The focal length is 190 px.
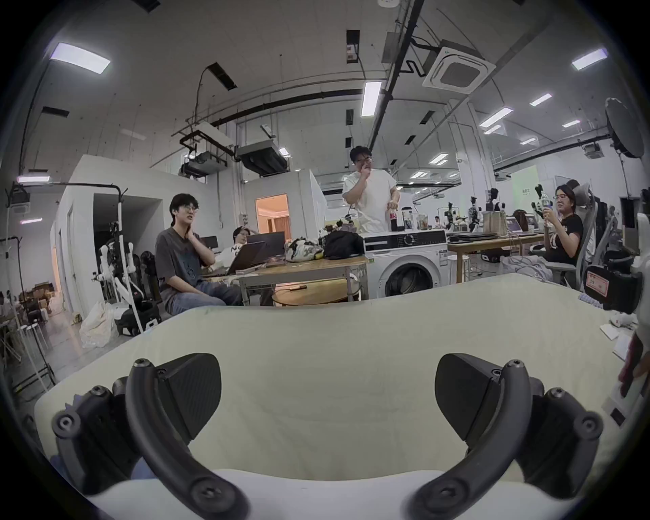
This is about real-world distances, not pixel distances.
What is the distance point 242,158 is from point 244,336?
519.6cm

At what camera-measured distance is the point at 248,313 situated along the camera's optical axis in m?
0.848

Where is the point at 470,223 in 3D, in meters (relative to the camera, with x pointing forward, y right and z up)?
(4.073, 3.786, 0.962)

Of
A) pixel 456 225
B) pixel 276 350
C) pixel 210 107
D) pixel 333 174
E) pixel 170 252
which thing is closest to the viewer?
pixel 276 350

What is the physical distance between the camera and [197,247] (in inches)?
50.56

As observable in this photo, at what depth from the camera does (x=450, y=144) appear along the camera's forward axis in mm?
5553

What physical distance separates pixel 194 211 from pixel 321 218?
6012mm

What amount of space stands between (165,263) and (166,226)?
12.045 ft

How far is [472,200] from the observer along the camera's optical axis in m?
4.005

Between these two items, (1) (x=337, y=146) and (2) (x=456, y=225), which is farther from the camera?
(1) (x=337, y=146)

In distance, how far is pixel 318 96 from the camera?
9.410ft

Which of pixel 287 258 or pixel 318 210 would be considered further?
pixel 318 210

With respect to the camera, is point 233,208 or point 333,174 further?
point 333,174

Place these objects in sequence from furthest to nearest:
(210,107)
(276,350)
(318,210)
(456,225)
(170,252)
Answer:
(318,210), (456,225), (210,107), (170,252), (276,350)

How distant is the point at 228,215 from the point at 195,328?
550.6 cm

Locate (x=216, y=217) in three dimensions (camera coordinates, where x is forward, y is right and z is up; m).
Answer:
(5.281, -3.357, 1.338)

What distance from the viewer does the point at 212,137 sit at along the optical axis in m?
3.133

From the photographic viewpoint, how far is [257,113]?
182.67 inches

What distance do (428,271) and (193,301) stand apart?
1541 millimetres

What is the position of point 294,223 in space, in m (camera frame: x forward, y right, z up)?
(6.001, -0.972, 1.190)

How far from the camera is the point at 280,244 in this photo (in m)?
1.397

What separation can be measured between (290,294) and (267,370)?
3.910 feet

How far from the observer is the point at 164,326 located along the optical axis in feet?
2.128
